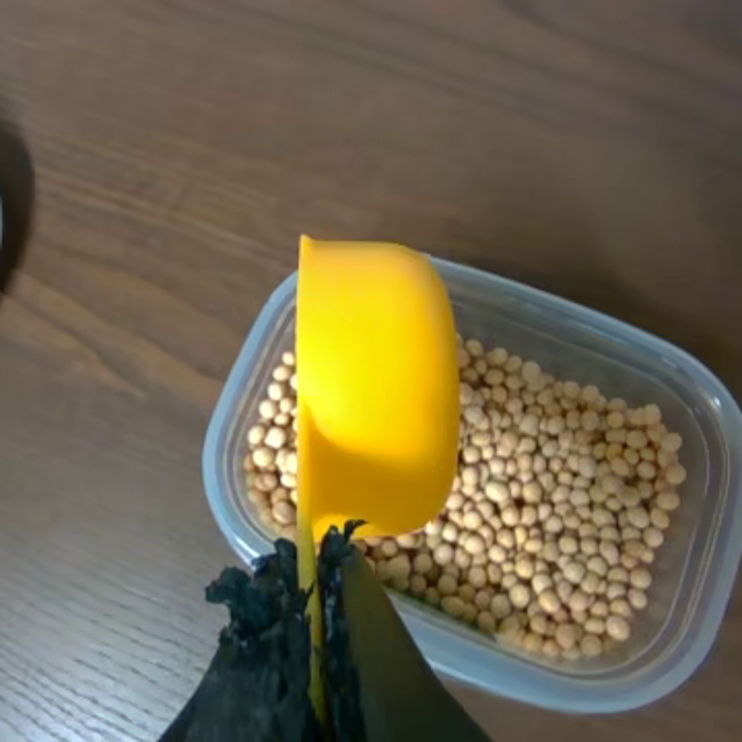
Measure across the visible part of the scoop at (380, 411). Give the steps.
Physical size: about 2.9 cm
Edges: (298, 411), (459, 412)
Size in the image = sqrt((459 - 298)^2 + (412 - 411)^2) = 161 px
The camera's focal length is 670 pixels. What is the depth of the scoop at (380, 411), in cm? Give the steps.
Depth = focal length * physical size / size in the image = 670 * 2.9 / 161 = 12.1 cm
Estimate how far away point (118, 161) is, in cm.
33.7
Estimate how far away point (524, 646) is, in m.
0.21
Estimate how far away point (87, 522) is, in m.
0.29
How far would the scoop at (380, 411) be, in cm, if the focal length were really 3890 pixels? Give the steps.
Depth = focal length * physical size / size in the image = 3890 * 2.9 / 161 = 70.1 cm
